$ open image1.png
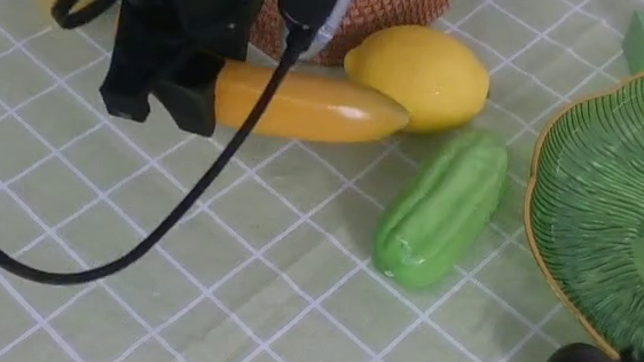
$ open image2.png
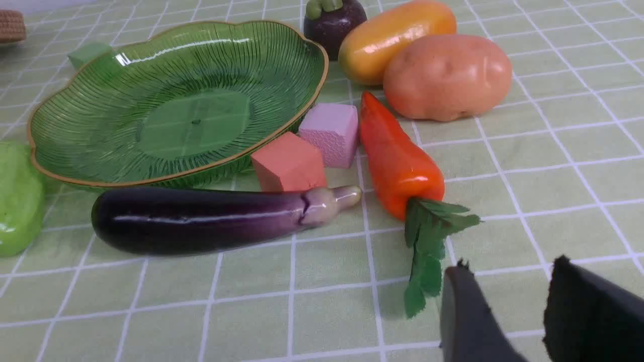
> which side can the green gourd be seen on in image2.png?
left
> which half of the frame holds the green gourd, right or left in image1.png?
right
